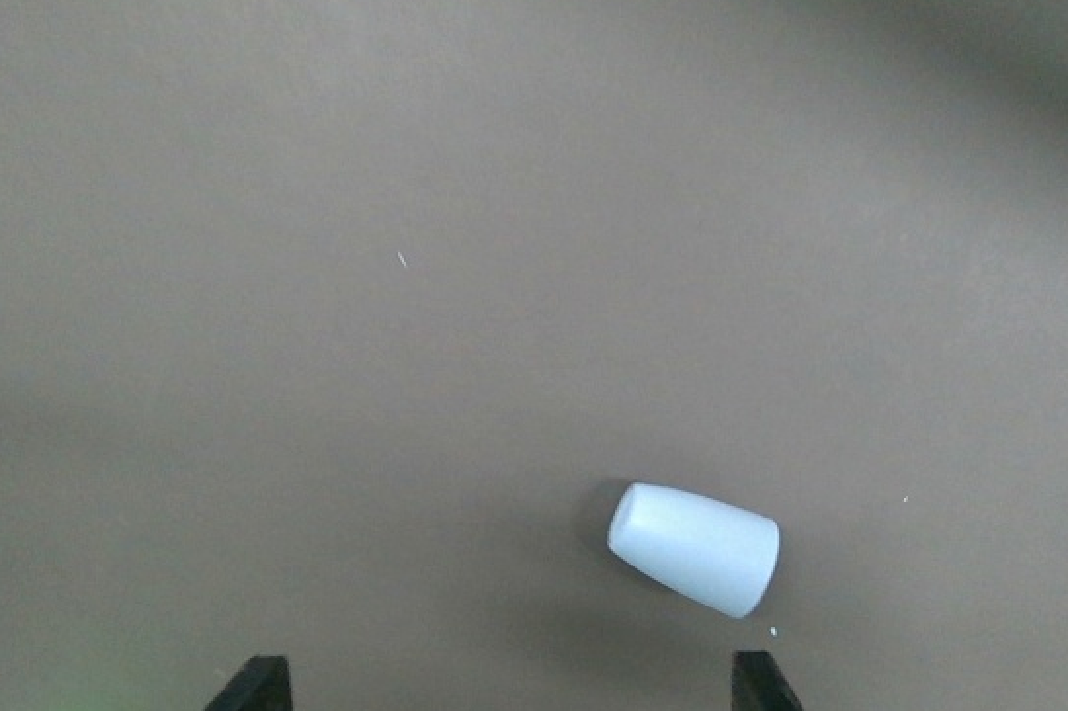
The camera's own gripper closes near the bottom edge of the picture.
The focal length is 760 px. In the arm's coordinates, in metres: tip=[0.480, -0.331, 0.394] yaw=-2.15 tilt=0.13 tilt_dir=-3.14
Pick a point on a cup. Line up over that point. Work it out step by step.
Cup: pixel (696, 545)
Going straight down, the gripper lands at: (507, 394)
Gap right in the picture ≈ 0.125 m
Gap up in the picture ≈ -0.098 m
Picture right, in the arm's axes = (cos(yaw), sin(yaw)) = (cos(-2.15), sin(-2.15)) = (-0.547, -0.837)
Picture up, in the arm's axes = (-sin(yaw), cos(yaw)) = (0.837, -0.547)
Move = gap right × picture right + gap up × picture up = 0.125 × (-0.547, -0.837) + (-0.098) × (0.837, -0.547) = (-0.150, -0.051) m
Goal = tip + move = (0.480, -0.331) + (-0.150, -0.051) = (0.330, -0.382) m
Length of the move = √((-0.150)² + (-0.051)²) = 0.158 m
Lined up before moving (within 0.02 m)? 0.158 ≥ 0.02, so no
